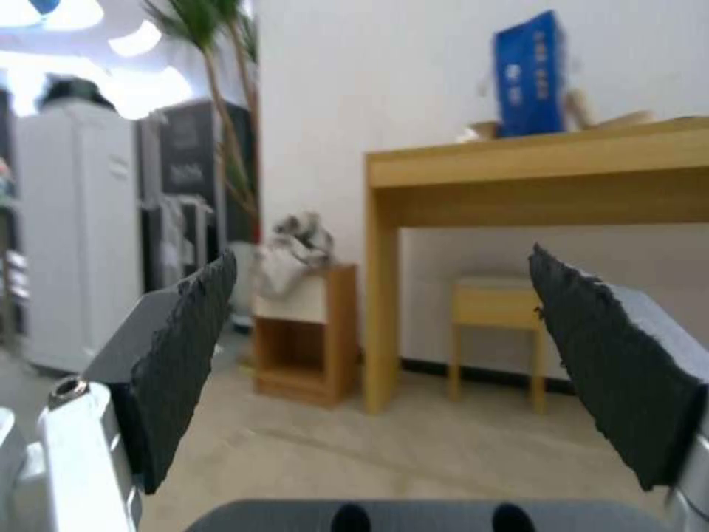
Input: Compute the depth of the spot at 362,223 in camera coordinates. Tell me briefly.
Output: 2.05 meters from the camera.
Input: Along the viewing direction, how far away is the spot at 437,168? Tell me briefly.
Output: Roughly 1.36 meters.
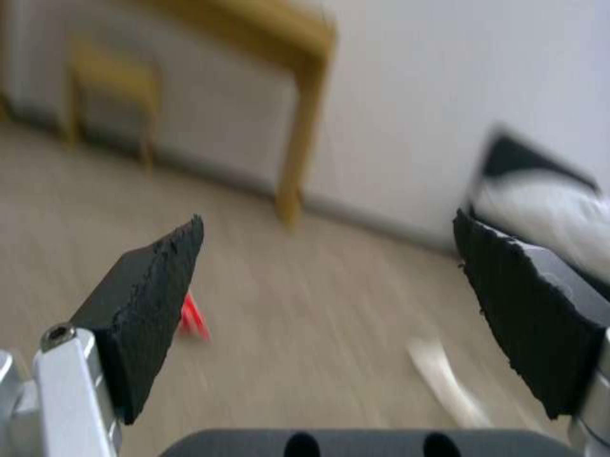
Input: Compute the depth of the spot at 111,81 in camera coordinates. Tell me briefly.
Output: 1.40 meters from the camera.
Input: Along the viewing direction, how far away is the spot at 155,227? Tell me briefly.
Output: Roughly 1.12 meters.
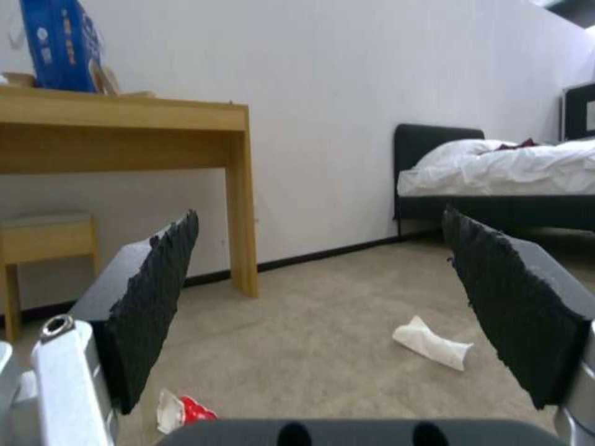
Input: Compute the depth of the spot at 334,405 in camera coordinates. Tell me briefly.
Output: 0.81 meters from the camera.
Input: Along the viewing direction, how far away is the spot at 227,332? Tell me briefly.
Output: Roughly 1.26 meters.
